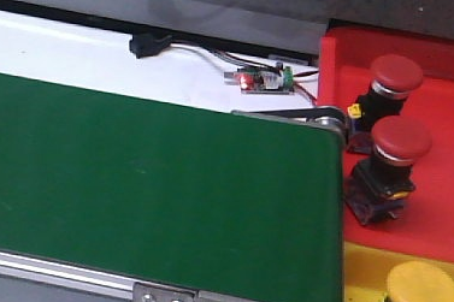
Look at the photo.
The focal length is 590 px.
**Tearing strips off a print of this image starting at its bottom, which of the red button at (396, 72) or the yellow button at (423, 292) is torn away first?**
the yellow button

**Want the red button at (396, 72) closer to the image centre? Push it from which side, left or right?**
right

